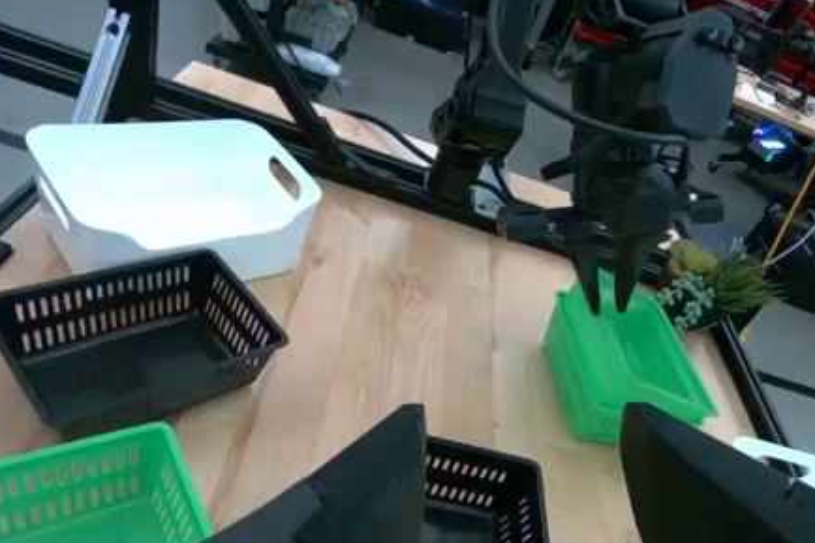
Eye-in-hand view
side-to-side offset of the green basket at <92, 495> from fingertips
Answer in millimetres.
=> left 218 mm
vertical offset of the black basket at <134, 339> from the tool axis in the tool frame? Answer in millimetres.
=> down 109 mm
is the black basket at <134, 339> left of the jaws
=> yes
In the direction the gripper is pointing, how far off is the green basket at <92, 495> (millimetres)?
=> 184 mm
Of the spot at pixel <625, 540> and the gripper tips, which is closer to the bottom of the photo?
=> the spot at pixel <625, 540>
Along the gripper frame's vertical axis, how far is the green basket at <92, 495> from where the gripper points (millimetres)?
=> down 151 mm
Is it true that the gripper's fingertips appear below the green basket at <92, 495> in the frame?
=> no
